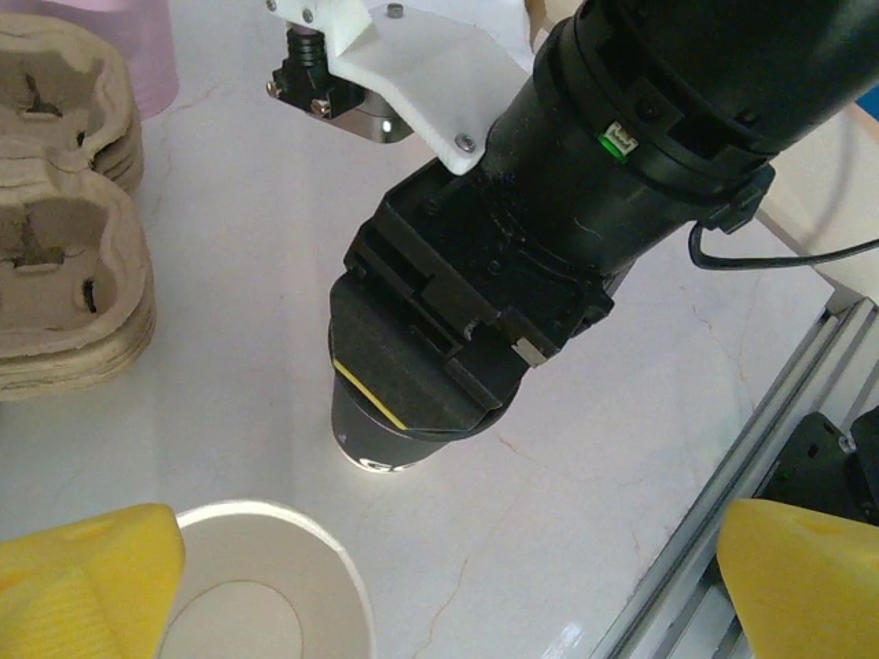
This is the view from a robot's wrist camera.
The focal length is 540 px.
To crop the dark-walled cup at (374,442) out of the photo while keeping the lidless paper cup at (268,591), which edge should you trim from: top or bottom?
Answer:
top
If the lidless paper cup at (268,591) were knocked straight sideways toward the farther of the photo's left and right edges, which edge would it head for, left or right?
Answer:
right
